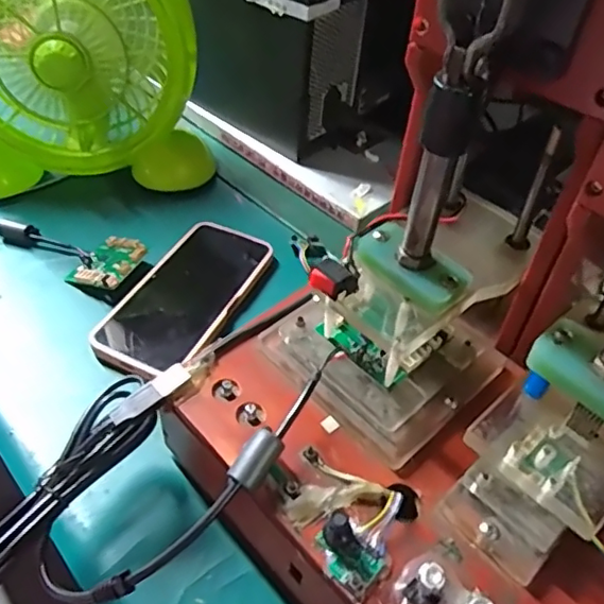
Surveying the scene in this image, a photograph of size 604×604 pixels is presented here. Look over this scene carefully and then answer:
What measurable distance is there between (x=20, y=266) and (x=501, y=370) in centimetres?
39.6

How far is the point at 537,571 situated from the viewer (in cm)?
29.6

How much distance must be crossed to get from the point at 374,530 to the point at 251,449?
2.76 inches

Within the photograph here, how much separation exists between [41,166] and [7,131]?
45 mm

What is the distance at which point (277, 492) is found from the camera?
1.027ft

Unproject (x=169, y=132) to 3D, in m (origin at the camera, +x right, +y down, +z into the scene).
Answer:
(-0.136, -0.174, 0.602)

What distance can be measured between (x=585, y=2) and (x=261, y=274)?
0.338 meters

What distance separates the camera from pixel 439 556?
11.63 inches

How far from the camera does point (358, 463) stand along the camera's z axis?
1.070ft

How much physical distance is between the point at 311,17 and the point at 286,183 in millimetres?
166

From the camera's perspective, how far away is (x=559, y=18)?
24.3 cm

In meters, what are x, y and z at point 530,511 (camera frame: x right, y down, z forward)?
(0.106, 0.097, 0.293)

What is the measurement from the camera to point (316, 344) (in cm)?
35.6

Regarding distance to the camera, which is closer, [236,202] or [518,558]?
[518,558]

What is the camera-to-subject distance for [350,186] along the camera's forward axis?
2.007 feet

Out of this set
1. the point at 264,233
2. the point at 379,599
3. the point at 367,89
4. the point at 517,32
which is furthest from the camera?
the point at 367,89

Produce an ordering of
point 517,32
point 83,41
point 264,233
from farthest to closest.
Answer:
point 264,233, point 83,41, point 517,32

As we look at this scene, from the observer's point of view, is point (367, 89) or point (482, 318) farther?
point (367, 89)

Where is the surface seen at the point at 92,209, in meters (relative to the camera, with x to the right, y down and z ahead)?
(-0.213, -0.095, 0.603)

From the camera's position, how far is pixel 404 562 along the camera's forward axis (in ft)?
0.963

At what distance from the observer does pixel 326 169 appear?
0.647 metres

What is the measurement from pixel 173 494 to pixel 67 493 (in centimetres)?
8.7

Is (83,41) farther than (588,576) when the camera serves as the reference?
Yes
